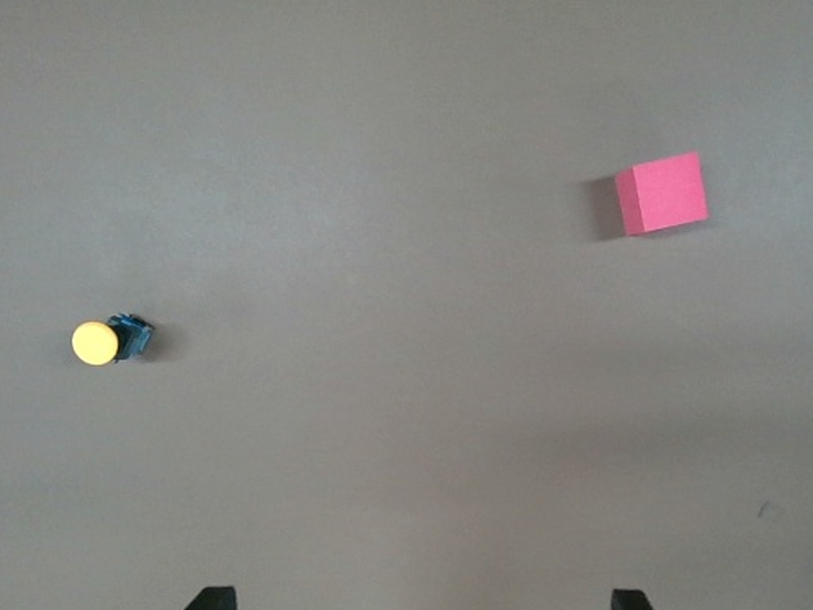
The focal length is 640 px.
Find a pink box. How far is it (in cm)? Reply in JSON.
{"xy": [660, 192], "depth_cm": 56.4}
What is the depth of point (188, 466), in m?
0.66
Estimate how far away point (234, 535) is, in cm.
67.4
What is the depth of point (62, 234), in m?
0.61
